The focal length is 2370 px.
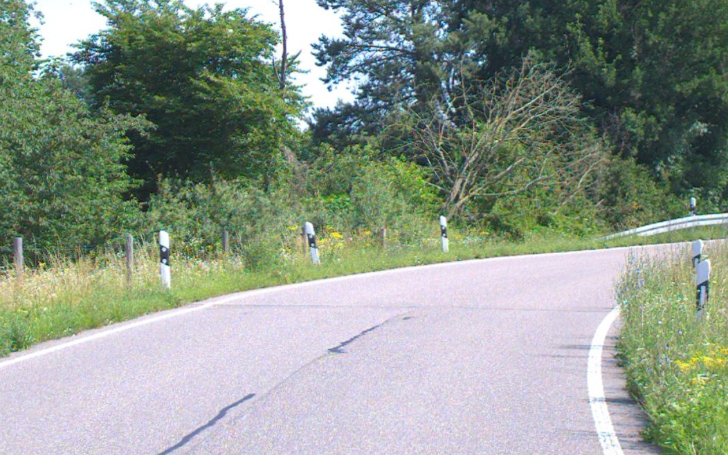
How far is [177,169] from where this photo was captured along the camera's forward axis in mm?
61072

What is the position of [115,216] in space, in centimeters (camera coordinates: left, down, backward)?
(571, -27, -5448)

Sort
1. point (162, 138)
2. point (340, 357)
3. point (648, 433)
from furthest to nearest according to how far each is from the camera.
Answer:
point (162, 138)
point (340, 357)
point (648, 433)

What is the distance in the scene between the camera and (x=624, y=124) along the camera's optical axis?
76842 millimetres

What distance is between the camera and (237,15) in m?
59.6

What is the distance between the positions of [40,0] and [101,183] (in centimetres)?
442

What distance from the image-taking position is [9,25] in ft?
173

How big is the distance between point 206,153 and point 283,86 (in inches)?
118

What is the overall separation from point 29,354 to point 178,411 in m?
6.07

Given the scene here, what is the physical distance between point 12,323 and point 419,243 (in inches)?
1167

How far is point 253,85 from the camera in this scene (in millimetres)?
57935

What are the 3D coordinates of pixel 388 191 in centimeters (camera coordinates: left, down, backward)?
(-61, -89, -5879)

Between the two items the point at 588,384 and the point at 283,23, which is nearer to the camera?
the point at 588,384

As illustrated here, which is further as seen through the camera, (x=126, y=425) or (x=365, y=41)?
(x=365, y=41)

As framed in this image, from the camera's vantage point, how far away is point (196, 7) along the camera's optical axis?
62.9 m

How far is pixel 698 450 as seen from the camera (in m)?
13.1

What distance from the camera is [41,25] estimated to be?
57.4 meters

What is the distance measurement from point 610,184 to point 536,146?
10.8 ft

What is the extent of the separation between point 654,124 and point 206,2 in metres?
20.3

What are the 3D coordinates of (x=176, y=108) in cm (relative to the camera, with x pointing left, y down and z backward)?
(484, -305, -6139)

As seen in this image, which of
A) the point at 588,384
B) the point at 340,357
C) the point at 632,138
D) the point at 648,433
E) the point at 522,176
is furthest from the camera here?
the point at 632,138

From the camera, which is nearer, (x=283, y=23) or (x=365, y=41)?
(x=283, y=23)

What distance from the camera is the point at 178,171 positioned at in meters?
60.8
